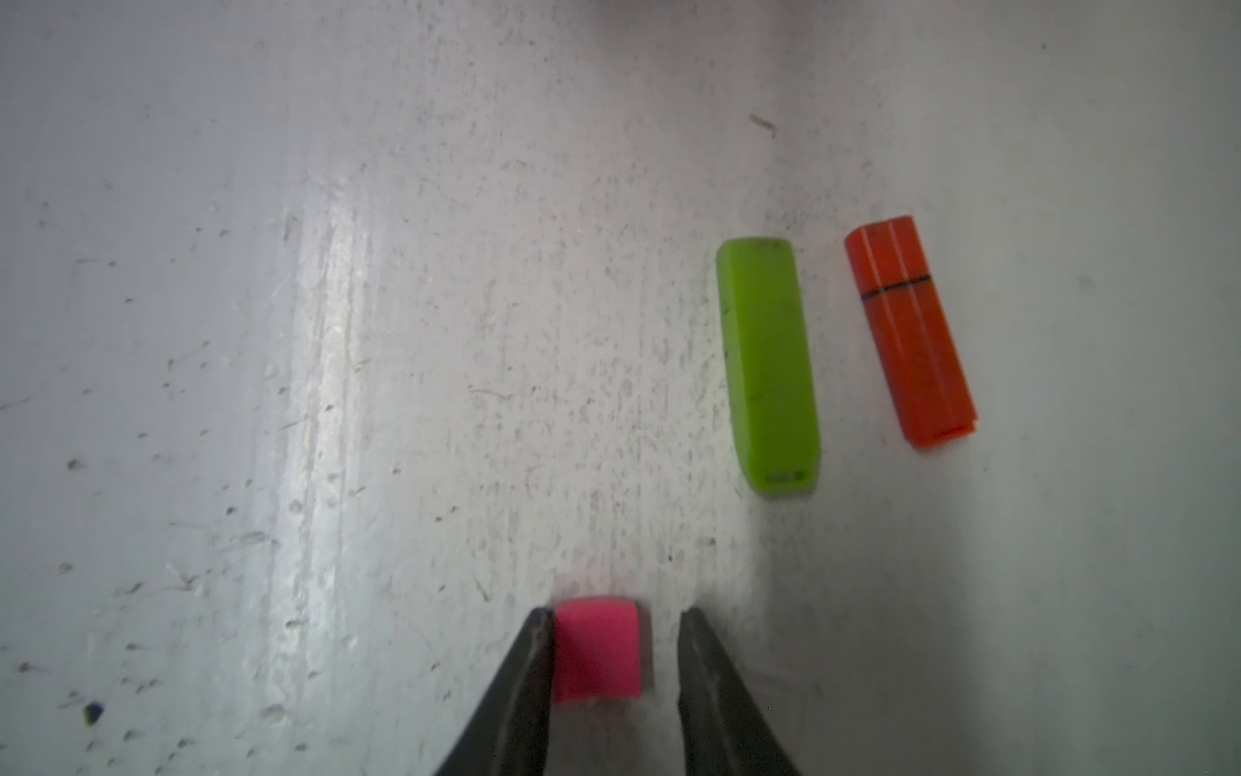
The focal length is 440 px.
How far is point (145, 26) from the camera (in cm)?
10.3
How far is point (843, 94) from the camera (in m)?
0.125
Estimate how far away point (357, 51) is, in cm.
10.9
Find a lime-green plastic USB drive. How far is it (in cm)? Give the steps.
Location: (756, 265)
Edges: (727, 370), (809, 360)
Apparent span = √((809 − 727)² + (370 − 360)²) = 83 px
True span ≈ 2.0 cm
Distance from the camera = focal length × true span ÷ apparent span = 440 × 2.0 ÷ 83 = 10.6 cm
